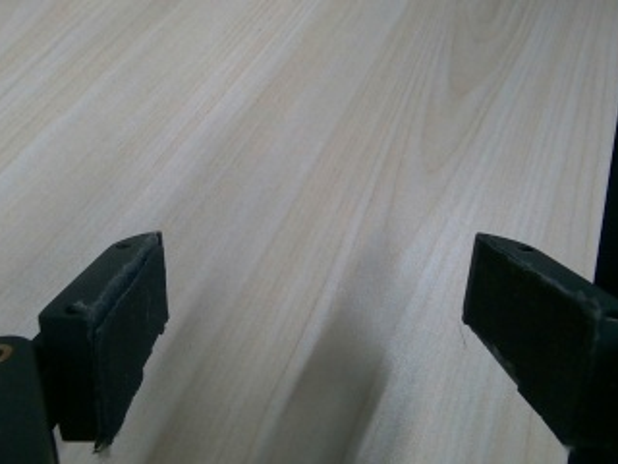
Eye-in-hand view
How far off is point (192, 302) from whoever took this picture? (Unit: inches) 4.7 in.
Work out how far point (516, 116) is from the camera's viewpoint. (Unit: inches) 7.1 in.
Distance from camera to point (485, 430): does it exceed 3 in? Yes.
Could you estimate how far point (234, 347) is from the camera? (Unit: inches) 4.6 in.
